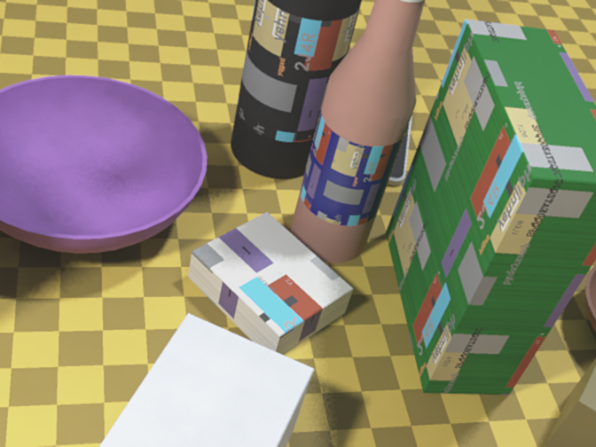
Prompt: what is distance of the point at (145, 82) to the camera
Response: Depth: 75.2 cm.

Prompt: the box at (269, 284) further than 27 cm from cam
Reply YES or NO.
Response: YES

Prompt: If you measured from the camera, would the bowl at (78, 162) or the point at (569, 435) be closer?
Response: The closer one is the point at (569, 435).

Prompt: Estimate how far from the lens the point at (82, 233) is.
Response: The depth is 60.6 cm.

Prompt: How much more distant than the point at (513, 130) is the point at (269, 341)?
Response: 9.6 cm, approximately.

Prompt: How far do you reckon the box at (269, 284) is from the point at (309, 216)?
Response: Close to 7.0 cm.

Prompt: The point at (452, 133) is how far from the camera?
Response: 54.6 cm from the camera.

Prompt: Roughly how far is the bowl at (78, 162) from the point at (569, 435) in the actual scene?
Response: Roughly 40.4 cm in a straight line.

